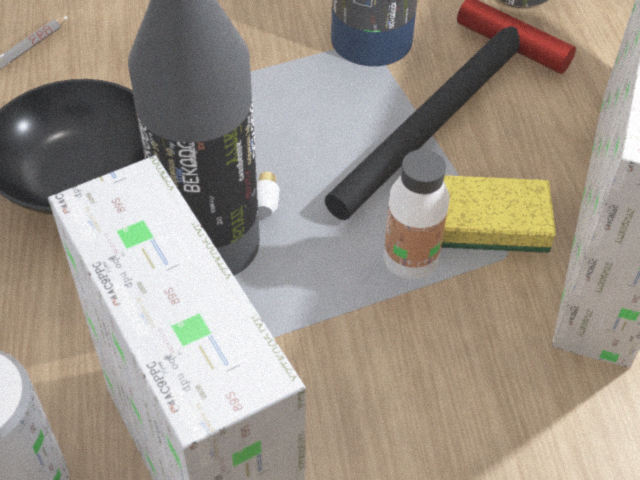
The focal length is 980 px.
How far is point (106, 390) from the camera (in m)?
0.68
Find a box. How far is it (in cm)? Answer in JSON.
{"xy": [178, 334], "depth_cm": 46.7}
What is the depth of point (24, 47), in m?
0.89
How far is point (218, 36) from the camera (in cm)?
58.5
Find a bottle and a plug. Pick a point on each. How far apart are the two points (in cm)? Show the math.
Bottle: at (417, 216), depth ≈ 68.6 cm
Plug: at (267, 194), depth ≈ 76.6 cm
Gap in the image plane ≈ 11.0 cm
Depth gap = 76.6 − 68.6 = 8.0 cm
Distance = √(gap in the image plane² + depth gap²) = √(11.0² + 8.0²) = 13.6 cm
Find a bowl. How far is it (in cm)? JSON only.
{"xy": [65, 139], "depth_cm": 82.2}
